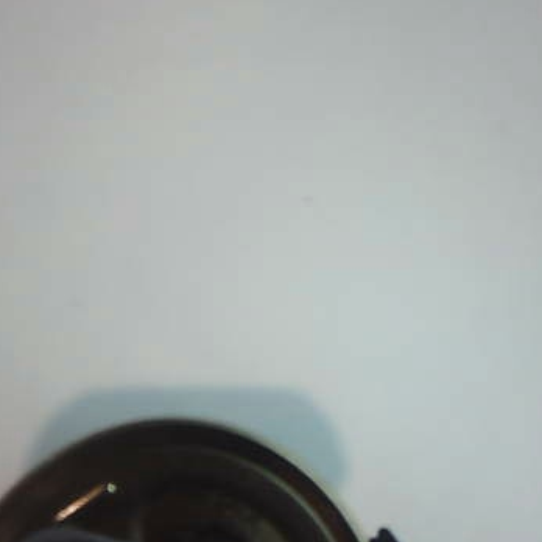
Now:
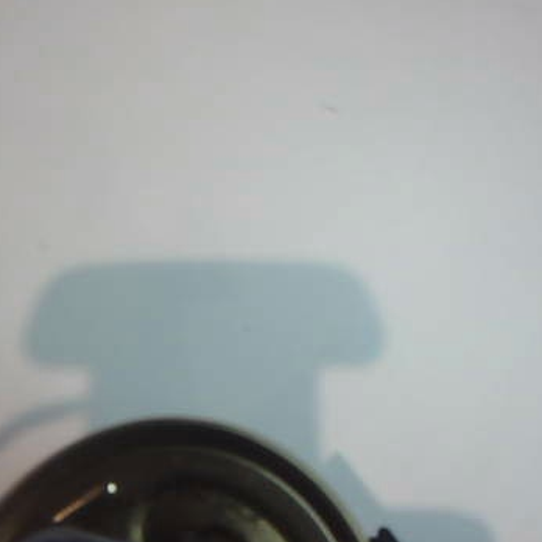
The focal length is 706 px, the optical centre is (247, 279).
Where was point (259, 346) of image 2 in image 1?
[244, 381]
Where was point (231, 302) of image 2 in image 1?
[220, 347]
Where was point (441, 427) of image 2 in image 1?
[393, 446]
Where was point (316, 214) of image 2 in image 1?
[290, 277]
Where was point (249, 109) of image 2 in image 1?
[235, 196]
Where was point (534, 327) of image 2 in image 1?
[467, 366]
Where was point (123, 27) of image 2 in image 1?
[134, 133]
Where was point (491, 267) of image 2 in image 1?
[431, 318]
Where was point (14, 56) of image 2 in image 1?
[45, 155]
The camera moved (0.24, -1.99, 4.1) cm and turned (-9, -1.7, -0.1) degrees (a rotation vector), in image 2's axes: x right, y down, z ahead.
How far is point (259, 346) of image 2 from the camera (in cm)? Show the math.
In image 1: (244, 381)
Lens distortion: small
With the camera's turn undone = (244, 381) rotated by (9, 1.7, 0.1) degrees = (265, 269)
Shift in y = 269 - 346 = -77 px
Pixels from centre = 269 - 279 = -10 px
Depth = (focal length * move down - pixels from centre * move ahead) / shift = (706 * (-1.99) - (-10) * 4.1) / (-77) = (-1404.94 - (-41)) / (-77) = -1363.94 / (-77) = 17.7 cm
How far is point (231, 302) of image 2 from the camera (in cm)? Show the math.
In image 1: (220, 347)
Lens distortion: small
With the camera's turn undone = (220, 347) rotated by (9, 1.7, 0.1) degrees = (241, 236)
Shift in y = 236 - 302 = -66 px
Pixels from centre = 236 - 279 = -43 px
Depth = (focal length * move down - pixels from centre * move ahead) / shift = (706 * (-1.99) - (-43) * 4.1) / (-66) = (-1404.94 - (-176.3)) / (-66) = -1228.64 / (-66) = 18.6 cm
